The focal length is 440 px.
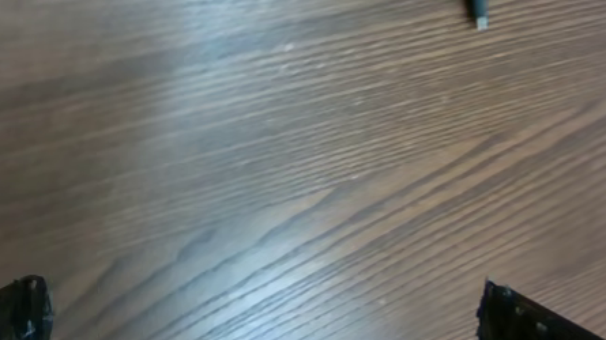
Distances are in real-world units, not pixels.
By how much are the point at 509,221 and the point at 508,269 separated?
1.40 inches

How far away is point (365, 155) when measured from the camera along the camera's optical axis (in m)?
0.249

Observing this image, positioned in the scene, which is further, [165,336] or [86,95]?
[165,336]

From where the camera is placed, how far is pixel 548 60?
27.5cm

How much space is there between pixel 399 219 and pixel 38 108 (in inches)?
7.85

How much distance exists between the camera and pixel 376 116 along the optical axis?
245 millimetres

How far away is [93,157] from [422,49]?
0.180 meters

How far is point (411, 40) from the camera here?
241 millimetres

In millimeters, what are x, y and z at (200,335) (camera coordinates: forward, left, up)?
(242, 56, -90)

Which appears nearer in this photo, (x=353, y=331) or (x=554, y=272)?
(x=353, y=331)

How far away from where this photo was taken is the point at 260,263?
0.243 metres

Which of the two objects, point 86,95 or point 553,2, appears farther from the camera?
point 553,2

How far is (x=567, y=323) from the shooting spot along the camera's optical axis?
3.10 inches

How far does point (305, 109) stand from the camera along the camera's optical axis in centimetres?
23.0

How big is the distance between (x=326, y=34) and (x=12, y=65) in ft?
0.477

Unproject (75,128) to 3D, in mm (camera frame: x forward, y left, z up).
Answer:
(194, 104, 19)

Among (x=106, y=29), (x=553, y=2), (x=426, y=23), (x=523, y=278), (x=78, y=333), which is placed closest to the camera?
(x=106, y=29)

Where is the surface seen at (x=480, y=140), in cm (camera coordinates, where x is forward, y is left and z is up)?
(27.3, -10.6, 1.8)

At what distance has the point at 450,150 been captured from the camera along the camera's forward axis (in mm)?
267

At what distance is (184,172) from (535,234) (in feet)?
0.774

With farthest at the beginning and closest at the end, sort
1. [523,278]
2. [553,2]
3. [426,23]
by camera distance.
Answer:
[523,278] > [553,2] > [426,23]

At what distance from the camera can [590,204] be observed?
0.318 metres

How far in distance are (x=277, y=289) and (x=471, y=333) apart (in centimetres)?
14.7
